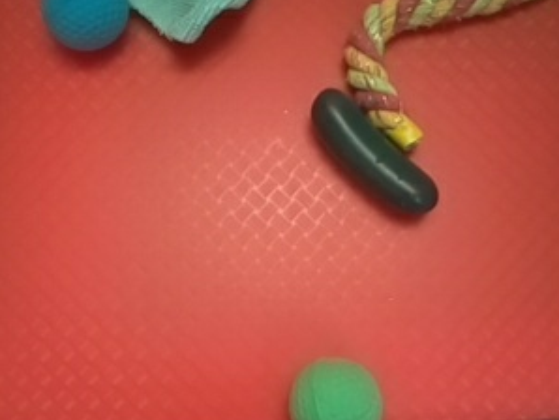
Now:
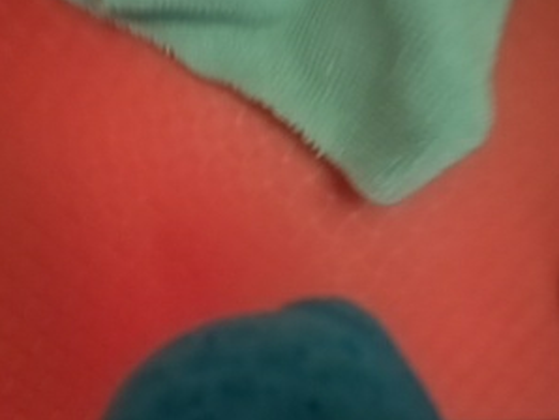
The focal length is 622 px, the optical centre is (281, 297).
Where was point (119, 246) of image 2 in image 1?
[49, 85]
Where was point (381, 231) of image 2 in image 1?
[198, 88]
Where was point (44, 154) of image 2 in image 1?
[18, 35]
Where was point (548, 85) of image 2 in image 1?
[298, 18]
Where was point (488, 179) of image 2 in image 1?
[262, 64]
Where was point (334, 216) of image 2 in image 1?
[172, 78]
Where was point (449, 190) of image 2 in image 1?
[239, 69]
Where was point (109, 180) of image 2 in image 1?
[50, 50]
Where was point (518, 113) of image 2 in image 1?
[280, 31]
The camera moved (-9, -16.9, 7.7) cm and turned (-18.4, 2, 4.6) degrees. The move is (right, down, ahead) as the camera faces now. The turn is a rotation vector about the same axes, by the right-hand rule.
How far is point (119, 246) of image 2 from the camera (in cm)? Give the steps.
Same point in image 1: (49, 85)
Lens distortion: small
Without the rotation = (49, 85) rotated by (18.4, -2, -4.6) degrees = (-50, -155)
Shift in y = -155 − 246 = -401 px
Pixels from centre = -155 − 297 = -452 px
Depth = (focal length × move down − pixels from centre × move ahead) / shift = (622 × (-16.9) − (-452) × 7.7) / (-401) = (-10511.8 − (-3480.4)) / (-401) = -7031.4 / (-401) = 17.5 cm
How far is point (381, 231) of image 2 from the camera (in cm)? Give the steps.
Same point in image 1: (198, 88)
Lens distortion: small
Without the rotation = (198, 88) rotated by (18.4, -2, -4.6) degrees = (129, -163)
Shift in y = -163 − 231 = -394 px
Pixels from centre = -163 − 297 = -460 px
Depth = (focal length × move down − pixels from centre × move ahead) / shift = (622 × (-16.9) − (-460) × 7.7) / (-394) = (-10511.8 − (-3542)) / (-394) = -6969.8 / (-394) = 17.7 cm
